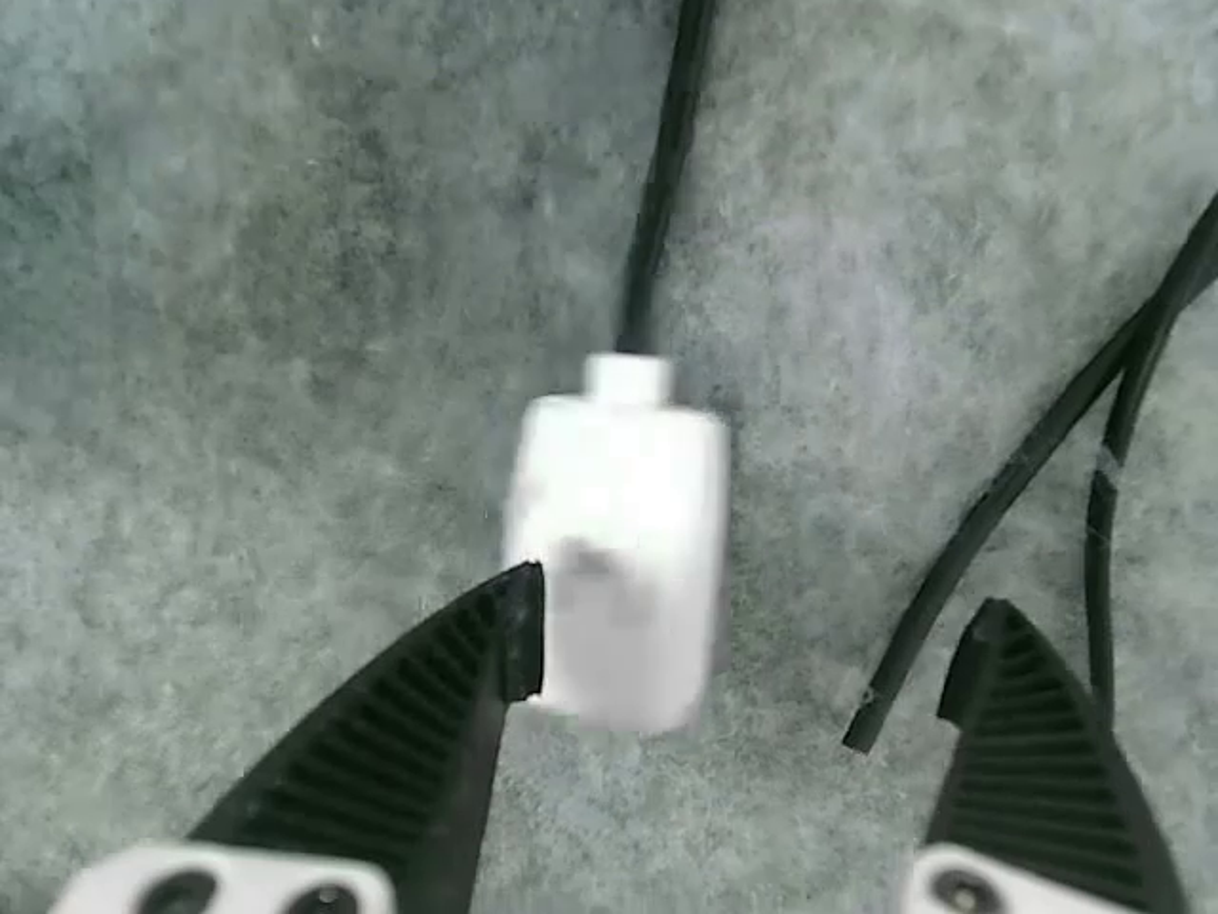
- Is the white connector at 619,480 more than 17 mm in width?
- yes
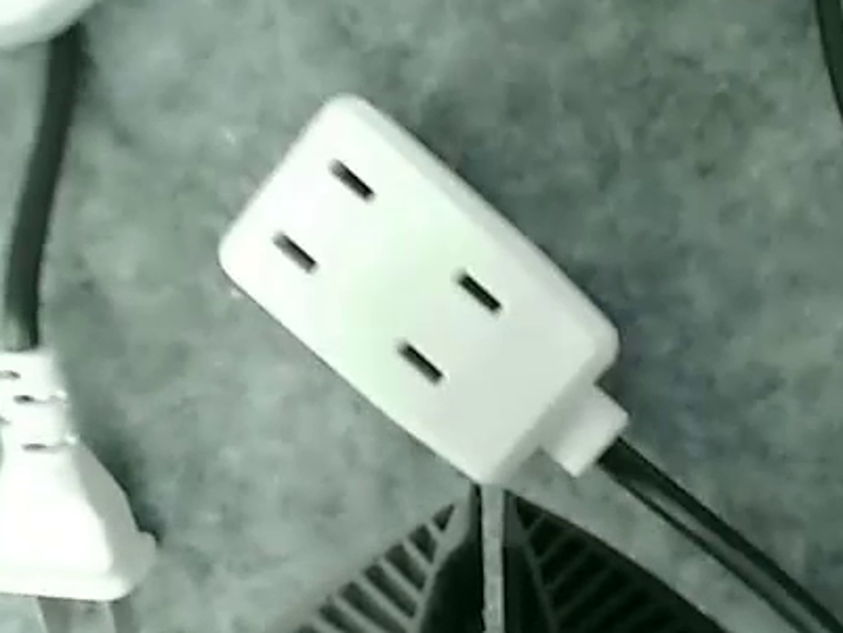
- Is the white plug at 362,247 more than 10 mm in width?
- yes
